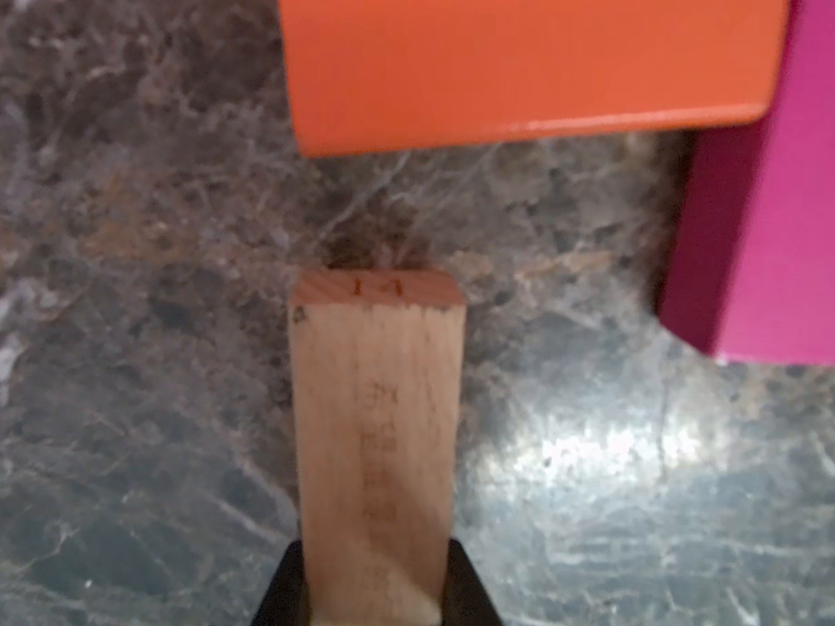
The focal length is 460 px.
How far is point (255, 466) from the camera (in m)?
0.093
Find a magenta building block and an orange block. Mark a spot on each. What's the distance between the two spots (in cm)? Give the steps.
Magenta building block: pixel (831, 193), depth: about 5.9 cm
Orange block: pixel (475, 22), depth: about 5.6 cm
Difference across the image: about 5.0 cm
Depth difference = 5.9 - 5.6 = 0.3 cm
Straight-line distance = sqrt(difference across the image^2 + depth difference^2) = sqrt(5.0^2 + 0.3^2) = 5.0 cm
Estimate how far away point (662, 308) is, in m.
0.078
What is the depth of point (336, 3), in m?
0.055
